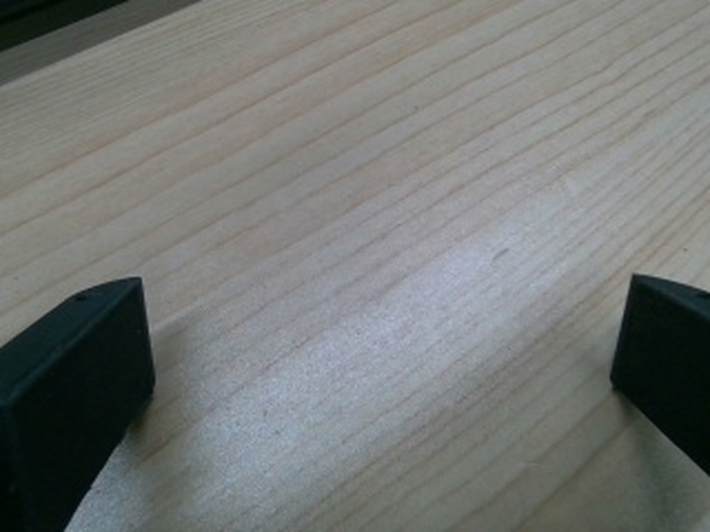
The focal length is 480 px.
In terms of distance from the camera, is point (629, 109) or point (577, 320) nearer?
point (577, 320)

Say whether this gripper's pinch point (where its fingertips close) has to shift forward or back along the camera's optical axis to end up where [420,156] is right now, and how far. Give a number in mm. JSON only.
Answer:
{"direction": "forward", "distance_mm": 19}

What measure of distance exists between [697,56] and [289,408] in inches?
6.40

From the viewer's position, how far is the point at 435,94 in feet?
0.470

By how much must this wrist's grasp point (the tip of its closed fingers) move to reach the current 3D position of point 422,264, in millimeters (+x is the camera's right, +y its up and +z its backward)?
(13, 8, -4)

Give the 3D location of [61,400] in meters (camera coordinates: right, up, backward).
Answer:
(-0.039, -0.018, -0.061)

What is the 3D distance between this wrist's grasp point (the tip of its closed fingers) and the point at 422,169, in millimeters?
40

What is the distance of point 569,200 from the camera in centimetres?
12.8

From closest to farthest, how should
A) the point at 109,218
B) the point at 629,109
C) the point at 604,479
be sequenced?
the point at 604,479
the point at 109,218
the point at 629,109

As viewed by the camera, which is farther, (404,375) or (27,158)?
(27,158)

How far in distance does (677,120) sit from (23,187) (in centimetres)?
18.3

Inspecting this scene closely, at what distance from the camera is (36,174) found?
0.409ft

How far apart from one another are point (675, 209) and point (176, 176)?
0.131 m

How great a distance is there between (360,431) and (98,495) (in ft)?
0.175

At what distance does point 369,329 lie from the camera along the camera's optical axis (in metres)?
0.110

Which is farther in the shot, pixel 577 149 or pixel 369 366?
pixel 577 149

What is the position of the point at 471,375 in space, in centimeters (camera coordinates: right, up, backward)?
(2.5, -2.4, -10.6)

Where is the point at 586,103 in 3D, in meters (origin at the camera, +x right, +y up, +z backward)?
(0.068, 0.048, -0.144)

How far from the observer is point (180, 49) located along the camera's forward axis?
0.148 metres

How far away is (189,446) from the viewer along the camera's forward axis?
0.096 metres

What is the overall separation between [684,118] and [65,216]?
173 mm

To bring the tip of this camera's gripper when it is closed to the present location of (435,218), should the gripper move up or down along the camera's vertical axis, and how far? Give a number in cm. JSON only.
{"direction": "up", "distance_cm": 2.0}

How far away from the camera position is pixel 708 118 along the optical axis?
14.3 centimetres

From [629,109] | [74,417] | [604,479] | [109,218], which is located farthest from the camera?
[629,109]

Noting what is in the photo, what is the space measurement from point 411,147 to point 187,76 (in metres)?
0.071

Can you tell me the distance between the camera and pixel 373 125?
137 mm

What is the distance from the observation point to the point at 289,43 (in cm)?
15.1
